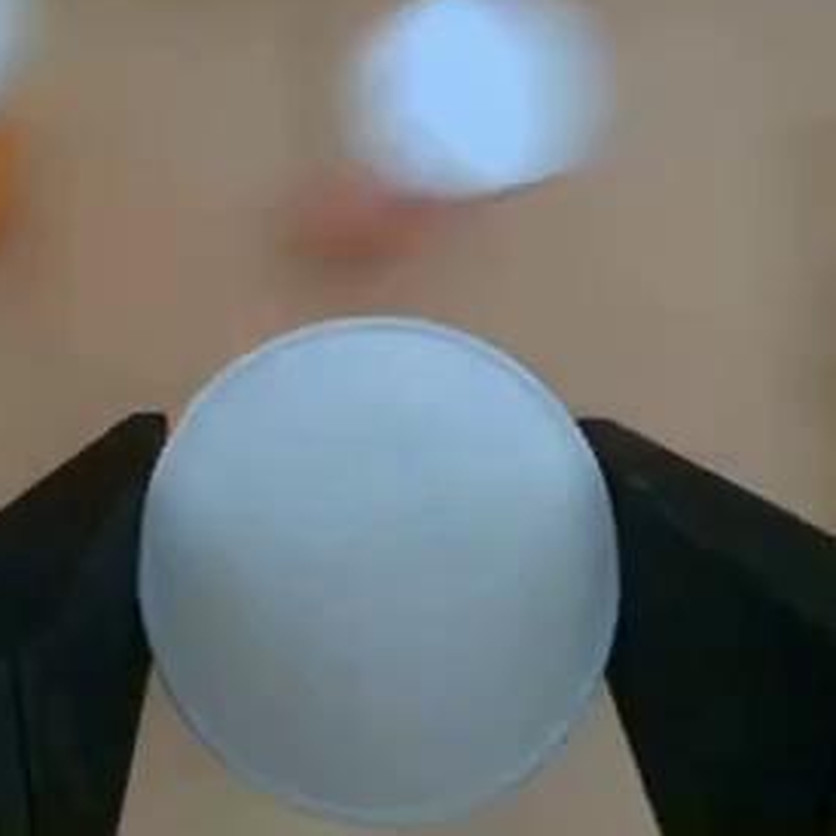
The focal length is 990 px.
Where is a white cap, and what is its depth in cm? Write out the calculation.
Location: (379, 572)
Edges: (141, 572), (614, 572)
Size in pixels = 614 − 141 = 473 px
True size ≈ 4.1 cm
Depth = focal length × true size / size in pixels = 990 × 4.1 / 473 = 8.6 cm
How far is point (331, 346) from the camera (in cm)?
8.9
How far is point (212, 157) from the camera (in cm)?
17.7
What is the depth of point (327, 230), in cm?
17.8
